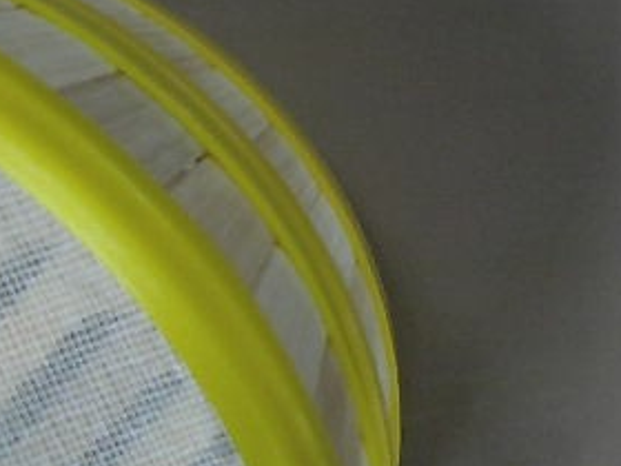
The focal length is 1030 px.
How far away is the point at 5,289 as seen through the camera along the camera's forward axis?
0.529ft

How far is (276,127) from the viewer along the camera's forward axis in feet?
0.74

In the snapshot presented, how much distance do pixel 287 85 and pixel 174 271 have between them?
0.11 meters

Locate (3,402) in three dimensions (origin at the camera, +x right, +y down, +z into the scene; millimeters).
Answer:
(-46, 26, 166)

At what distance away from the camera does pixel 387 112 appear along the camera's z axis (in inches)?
9.32

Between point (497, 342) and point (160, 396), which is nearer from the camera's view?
point (160, 396)

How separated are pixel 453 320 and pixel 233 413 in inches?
4.71

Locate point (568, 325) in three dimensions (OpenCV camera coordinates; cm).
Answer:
(6.2, 2.2, 24.4)

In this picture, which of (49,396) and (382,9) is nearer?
(49,396)

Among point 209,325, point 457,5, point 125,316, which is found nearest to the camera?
point 209,325

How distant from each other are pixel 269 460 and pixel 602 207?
0.423ft

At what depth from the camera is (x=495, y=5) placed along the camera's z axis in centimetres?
22.9

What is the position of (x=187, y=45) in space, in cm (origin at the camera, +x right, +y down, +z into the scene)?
(-2.7, -4.1, 22.6)

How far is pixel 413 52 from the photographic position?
23.3cm

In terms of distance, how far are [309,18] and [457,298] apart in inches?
2.94

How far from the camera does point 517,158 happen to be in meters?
0.24

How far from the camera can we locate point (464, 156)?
0.24m

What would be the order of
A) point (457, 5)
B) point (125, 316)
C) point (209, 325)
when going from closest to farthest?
point (209, 325)
point (125, 316)
point (457, 5)

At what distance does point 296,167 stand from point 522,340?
0.250 ft

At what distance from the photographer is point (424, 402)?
0.827 ft

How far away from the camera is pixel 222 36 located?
237 mm

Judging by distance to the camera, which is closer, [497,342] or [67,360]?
[67,360]

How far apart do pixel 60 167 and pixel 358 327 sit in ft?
0.25
